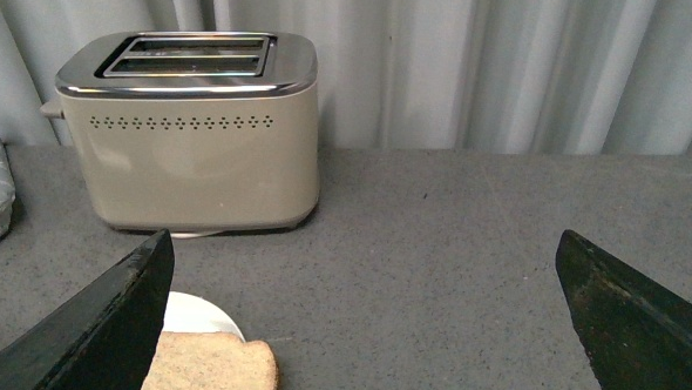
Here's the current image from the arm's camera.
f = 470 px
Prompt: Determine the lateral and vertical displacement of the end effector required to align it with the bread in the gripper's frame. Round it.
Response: 9 centimetres left and 26 centimetres down, then it's aligned.

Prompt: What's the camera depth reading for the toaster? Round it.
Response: Around 44 centimetres.

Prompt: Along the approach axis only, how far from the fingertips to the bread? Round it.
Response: Still 14 centimetres.

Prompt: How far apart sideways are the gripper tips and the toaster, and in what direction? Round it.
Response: From here, 13 centimetres left.

